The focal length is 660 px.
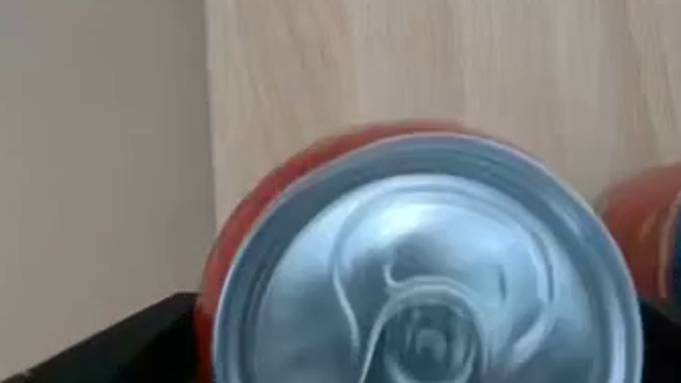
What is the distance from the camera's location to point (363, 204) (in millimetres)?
90

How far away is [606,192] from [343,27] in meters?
0.100

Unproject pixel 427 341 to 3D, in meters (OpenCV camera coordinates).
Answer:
(0.012, 0.020, 0.088)

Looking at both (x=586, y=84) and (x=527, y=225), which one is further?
(x=586, y=84)

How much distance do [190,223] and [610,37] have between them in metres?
0.167

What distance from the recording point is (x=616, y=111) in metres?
0.217

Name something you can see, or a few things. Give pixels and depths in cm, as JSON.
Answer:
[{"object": "upright can", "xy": [414, 341], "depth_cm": 8.8}, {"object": "shelf", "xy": [514, 7], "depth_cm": 22.0}]

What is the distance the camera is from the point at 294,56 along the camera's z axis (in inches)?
8.54

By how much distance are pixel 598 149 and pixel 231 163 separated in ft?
0.390

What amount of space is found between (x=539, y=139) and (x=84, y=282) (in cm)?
17.7

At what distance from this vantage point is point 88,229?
26.0 cm

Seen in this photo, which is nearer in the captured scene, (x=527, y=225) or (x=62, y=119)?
(x=527, y=225)

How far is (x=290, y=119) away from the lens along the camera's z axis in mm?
215

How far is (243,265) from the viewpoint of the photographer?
0.089 meters

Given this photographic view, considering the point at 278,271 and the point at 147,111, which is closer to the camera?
the point at 278,271

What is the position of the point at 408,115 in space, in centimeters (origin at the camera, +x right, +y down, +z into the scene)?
(2.2, -2.5, 21.4)

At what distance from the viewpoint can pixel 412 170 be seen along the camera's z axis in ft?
0.294

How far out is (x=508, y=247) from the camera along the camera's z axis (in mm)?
90
